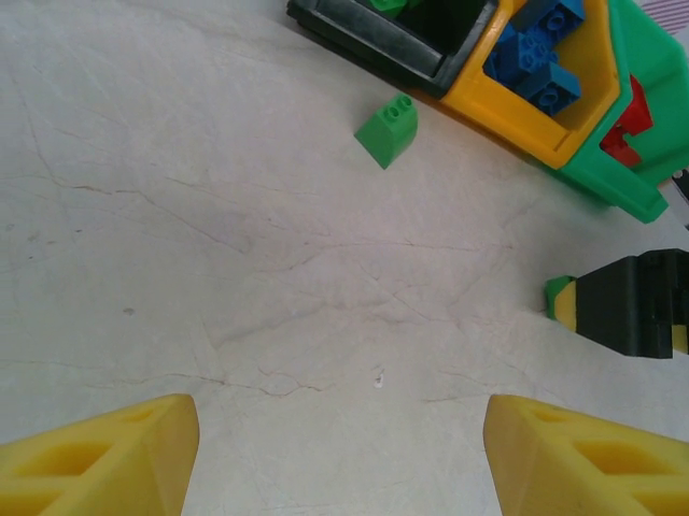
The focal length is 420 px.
What's the front-to-back distance from the point at (x=340, y=460) to the point at (x=231, y=68), relative to the camera? Report lengths in mm. Return JSON. Answer: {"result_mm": 40}
I need to know if the point at (x=291, y=237) is closer than 200 millimetres to the camera. Return JSON. Answer: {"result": false}
Say which is more distant from the camera: the point at (x=227, y=433) or the point at (x=323, y=372). Return JSON. Answer: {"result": "point at (x=323, y=372)"}
What's the depth to the point at (x=30, y=140)? Report lengths in mm. Return JSON. Answer: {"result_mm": 195}
At what distance from the camera does the point at (x=164, y=228) appear? Report lengths in mm. Return JSON. Answer: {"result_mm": 211}
how far the point at (x=323, y=372) from the point at (x=231, y=68)
Report lengths in mm. Return JSON. Answer: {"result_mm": 189}
